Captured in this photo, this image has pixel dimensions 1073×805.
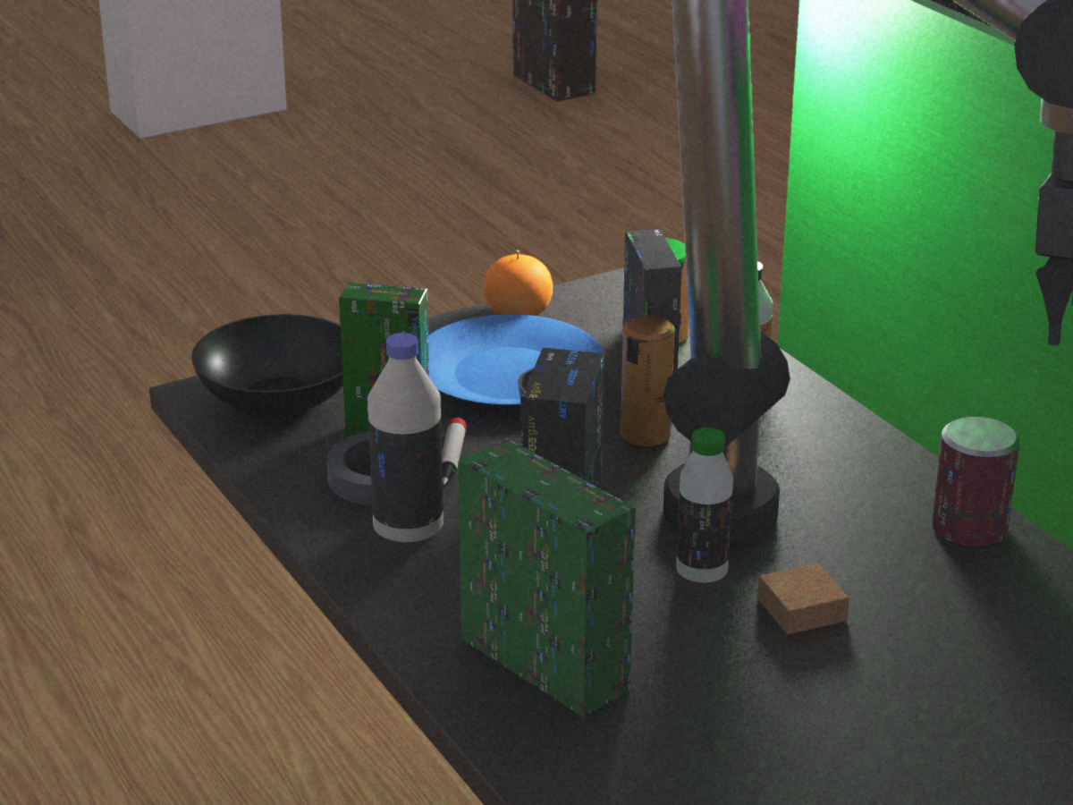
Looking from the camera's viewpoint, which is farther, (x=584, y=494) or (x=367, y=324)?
(x=367, y=324)

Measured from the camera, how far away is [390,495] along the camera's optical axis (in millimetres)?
1998

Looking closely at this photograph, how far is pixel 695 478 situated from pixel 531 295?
53.9 centimetres

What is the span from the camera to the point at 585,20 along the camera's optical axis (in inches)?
202.68

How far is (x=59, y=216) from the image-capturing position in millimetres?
4594

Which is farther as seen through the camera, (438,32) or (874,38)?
(438,32)

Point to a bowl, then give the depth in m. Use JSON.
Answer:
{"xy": [272, 363], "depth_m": 2.318}

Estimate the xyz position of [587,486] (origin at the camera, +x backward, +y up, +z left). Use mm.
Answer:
(-1750, -71, -43)

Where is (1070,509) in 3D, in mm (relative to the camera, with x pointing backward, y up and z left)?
(-2327, -120, -601)

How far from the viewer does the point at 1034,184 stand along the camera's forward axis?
224.7cm

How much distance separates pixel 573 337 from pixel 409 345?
449 millimetres

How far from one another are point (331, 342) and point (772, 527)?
0.569 metres

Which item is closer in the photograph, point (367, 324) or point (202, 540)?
point (367, 324)

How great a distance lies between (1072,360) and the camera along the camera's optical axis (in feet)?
7.425

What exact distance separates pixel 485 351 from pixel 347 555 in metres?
0.433

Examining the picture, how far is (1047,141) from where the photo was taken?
221.3 cm

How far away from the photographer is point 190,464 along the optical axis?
3664mm

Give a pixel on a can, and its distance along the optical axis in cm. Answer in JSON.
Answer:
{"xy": [975, 482], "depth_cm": 197.2}

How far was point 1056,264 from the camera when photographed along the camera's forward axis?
169.6 centimetres
